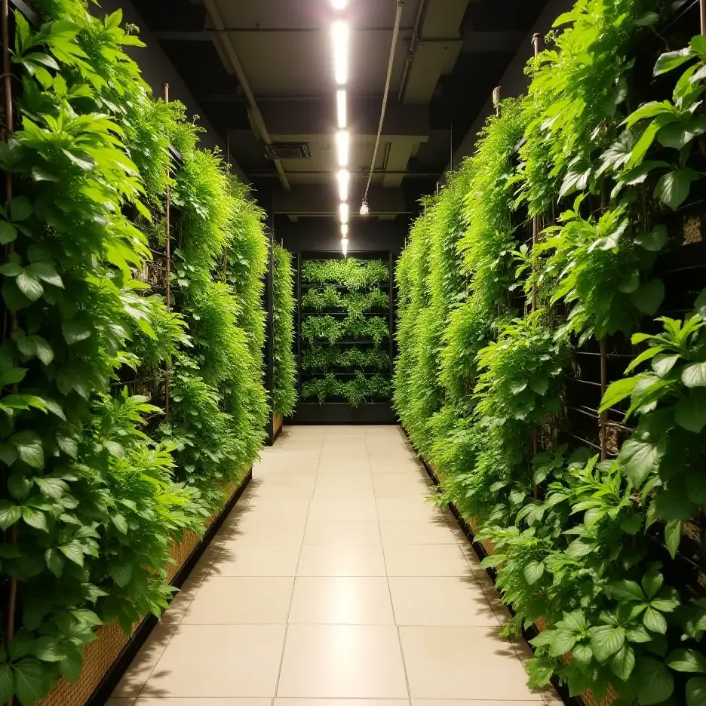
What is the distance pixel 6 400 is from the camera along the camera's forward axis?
60.5 inches

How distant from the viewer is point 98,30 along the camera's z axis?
195 centimetres

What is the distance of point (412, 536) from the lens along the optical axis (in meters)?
4.30

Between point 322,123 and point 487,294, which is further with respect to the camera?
point 322,123

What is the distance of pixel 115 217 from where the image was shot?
6.24ft

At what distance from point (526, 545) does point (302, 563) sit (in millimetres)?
1895

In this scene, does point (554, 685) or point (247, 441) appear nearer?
point (554, 685)

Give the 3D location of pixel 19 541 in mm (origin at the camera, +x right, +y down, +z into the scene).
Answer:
(-990, 561, 1681)

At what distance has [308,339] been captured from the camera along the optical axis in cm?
1032

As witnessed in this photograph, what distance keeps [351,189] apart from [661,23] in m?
7.66

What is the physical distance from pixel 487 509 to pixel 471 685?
0.96 m

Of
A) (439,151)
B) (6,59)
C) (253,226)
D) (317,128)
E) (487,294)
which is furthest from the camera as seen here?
(439,151)

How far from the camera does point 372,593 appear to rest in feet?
10.8

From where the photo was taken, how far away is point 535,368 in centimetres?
249

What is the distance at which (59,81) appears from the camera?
1687 mm

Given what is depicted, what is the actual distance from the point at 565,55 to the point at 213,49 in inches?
157

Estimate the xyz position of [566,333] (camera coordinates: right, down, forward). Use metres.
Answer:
(0.76, -0.07, 2.03)

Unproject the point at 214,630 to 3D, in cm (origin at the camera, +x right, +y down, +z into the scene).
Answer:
(-70, 140, 288)

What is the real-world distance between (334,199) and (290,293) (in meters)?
1.68

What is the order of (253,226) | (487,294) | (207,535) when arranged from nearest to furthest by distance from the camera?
1. (487,294)
2. (207,535)
3. (253,226)

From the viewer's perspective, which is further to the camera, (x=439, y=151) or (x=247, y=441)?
(x=439, y=151)

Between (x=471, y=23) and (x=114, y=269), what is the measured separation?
132 inches

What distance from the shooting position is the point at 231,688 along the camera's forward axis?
2.38 m
